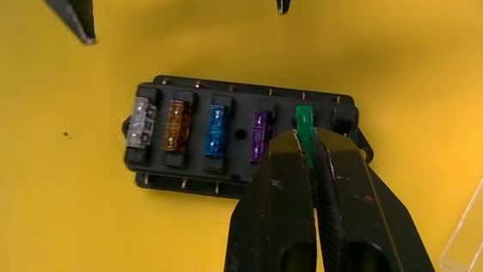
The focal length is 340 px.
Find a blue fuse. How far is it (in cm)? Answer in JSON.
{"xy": [215, 144], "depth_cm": 13.7}
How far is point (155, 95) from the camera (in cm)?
14.1
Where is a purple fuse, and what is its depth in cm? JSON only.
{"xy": [260, 139], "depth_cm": 13.8}
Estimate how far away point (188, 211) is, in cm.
15.3
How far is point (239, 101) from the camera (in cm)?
14.5
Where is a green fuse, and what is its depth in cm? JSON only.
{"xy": [304, 112], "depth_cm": 10.2}
